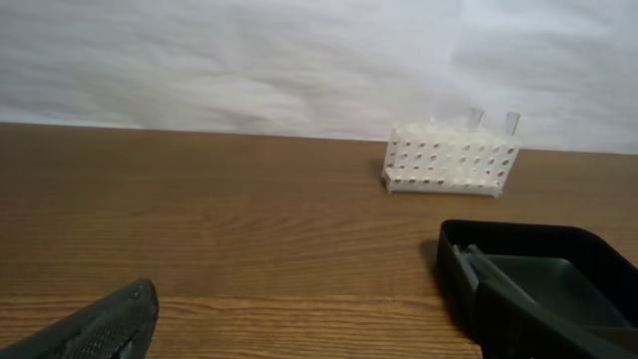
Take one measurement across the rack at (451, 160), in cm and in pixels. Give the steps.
Physical size ≈ 18.7 cm
Opposite edges: (386, 154), (516, 154)
Size in pixels = 516 - 386 = 130 px
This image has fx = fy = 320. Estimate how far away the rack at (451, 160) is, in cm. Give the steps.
Distance = focal length · physical size / size in pixels = 320 · 18.7 / 130 = 46.0 cm
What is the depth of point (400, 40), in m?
0.555
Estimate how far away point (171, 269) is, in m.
0.326
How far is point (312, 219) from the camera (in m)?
0.414
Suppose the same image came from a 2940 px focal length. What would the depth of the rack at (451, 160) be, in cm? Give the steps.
Distance = focal length · physical size / size in pixels = 2940 · 18.7 / 130 = 422.9 cm
